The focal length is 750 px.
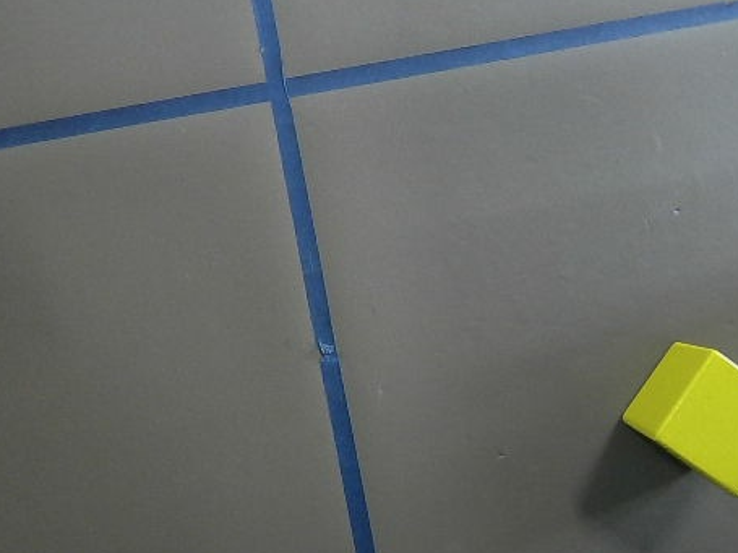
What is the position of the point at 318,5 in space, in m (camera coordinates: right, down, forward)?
(-0.025, -0.136, 0.386)

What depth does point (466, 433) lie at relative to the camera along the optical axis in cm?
38.1

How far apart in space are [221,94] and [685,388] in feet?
0.87

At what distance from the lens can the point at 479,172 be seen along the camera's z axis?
0.38 m

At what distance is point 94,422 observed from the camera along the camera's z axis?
0.39 meters

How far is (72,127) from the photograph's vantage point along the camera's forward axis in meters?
0.39

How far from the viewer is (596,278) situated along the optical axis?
0.38m

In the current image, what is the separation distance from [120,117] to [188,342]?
11.8 centimetres

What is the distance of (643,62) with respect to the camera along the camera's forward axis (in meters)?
0.38

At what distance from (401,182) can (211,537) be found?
20.3 cm

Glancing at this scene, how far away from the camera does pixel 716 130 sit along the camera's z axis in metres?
0.38

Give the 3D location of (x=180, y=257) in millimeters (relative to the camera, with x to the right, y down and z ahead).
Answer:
(-94, -10, 387)

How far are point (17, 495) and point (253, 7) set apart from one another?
10.71 inches

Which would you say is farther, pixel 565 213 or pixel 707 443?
pixel 565 213

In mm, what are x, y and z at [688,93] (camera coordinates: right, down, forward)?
(164, -94, 379)

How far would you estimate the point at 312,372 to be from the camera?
0.38 metres

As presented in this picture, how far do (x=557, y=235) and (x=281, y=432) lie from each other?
0.17m

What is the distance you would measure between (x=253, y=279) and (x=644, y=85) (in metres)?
0.22

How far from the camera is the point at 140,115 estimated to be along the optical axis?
38.8 cm

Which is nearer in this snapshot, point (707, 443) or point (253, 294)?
point (707, 443)
